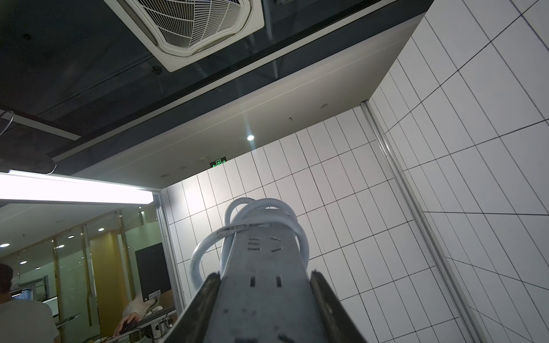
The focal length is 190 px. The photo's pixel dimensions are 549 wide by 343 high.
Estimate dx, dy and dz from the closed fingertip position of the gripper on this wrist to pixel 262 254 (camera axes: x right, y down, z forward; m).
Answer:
(-0.003, -0.003, 0.021)

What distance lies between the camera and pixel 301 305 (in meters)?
0.081

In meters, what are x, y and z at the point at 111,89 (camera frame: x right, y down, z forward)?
(-1.667, -0.814, 2.064)

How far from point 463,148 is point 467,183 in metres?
0.096

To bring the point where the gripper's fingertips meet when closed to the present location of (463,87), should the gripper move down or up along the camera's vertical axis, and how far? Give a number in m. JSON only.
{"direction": "up", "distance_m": 0.226}

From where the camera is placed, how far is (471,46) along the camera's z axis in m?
0.391

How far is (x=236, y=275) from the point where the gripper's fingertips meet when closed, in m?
0.016

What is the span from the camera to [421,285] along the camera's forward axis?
718 millimetres

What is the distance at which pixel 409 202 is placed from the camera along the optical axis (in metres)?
0.753

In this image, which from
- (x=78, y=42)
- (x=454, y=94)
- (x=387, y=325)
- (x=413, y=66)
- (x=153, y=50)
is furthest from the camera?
(x=78, y=42)

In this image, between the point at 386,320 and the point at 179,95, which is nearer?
the point at 386,320

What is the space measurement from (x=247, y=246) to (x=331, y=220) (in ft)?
2.449

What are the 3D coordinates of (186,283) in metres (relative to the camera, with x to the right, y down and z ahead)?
(-0.348, 0.455, 0.833)

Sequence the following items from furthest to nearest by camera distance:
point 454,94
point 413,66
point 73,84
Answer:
point 73,84
point 413,66
point 454,94

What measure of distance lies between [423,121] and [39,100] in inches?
121.87

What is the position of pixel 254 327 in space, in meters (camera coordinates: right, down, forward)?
(-0.005, 0.053, 0.070)

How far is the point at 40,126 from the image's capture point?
1624 millimetres

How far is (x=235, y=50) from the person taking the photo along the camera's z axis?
6.661 feet

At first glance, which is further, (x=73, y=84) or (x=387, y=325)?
(x=73, y=84)

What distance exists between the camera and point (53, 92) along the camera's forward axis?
1911mm

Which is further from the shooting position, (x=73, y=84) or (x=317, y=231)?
(x=73, y=84)

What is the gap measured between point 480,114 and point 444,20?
209mm

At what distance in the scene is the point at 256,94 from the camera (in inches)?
90.53

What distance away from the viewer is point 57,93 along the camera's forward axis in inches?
75.77

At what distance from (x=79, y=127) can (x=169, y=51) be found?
1.721 meters

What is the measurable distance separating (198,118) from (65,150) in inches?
52.64

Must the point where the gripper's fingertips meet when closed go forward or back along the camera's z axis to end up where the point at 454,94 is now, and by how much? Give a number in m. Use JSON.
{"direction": "forward", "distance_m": 0.364}
